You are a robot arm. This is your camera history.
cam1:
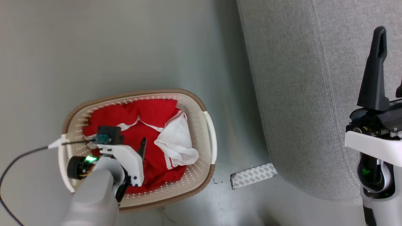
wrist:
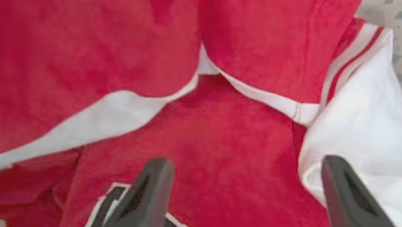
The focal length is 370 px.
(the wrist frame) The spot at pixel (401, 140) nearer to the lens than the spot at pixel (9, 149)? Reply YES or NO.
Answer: NO
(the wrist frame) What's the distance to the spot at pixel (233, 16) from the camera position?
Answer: Close to 154 millimeters.
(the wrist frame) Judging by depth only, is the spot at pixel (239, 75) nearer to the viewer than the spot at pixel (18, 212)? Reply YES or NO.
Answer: YES
